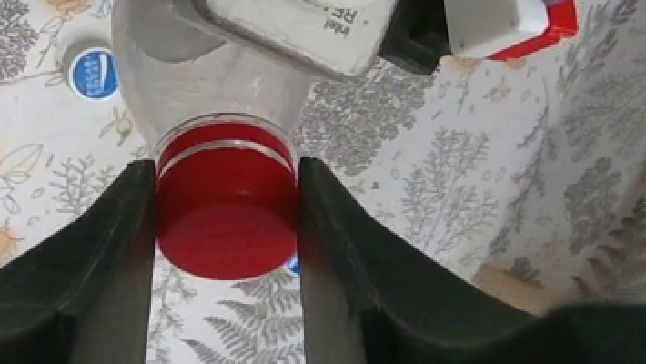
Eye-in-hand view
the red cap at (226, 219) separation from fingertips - 1.1 cm
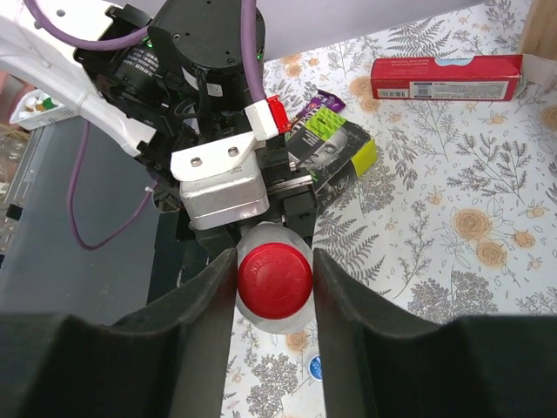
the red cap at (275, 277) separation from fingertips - 1.3 cm
